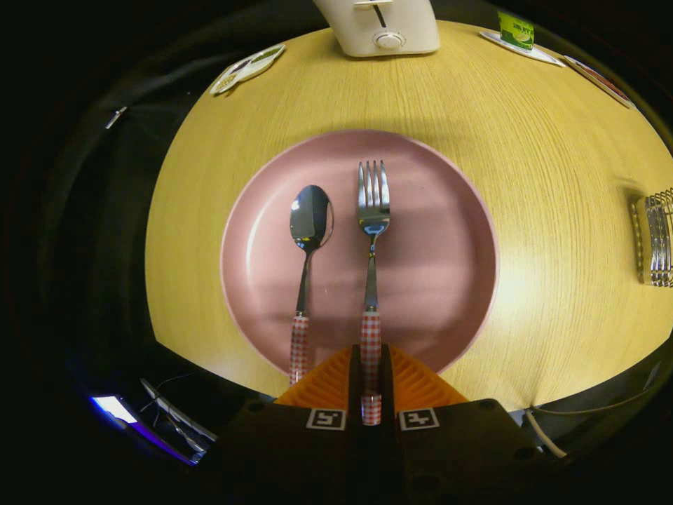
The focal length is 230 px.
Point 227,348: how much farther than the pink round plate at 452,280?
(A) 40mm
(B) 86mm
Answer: (B) 86mm
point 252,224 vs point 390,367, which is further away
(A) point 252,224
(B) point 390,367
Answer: (A) point 252,224
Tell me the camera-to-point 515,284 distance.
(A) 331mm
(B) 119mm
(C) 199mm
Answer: (B) 119mm
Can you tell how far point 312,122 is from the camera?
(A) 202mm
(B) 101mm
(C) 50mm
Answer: (A) 202mm
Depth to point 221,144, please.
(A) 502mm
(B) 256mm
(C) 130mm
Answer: (B) 256mm
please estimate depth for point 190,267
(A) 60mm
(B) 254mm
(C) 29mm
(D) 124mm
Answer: (B) 254mm
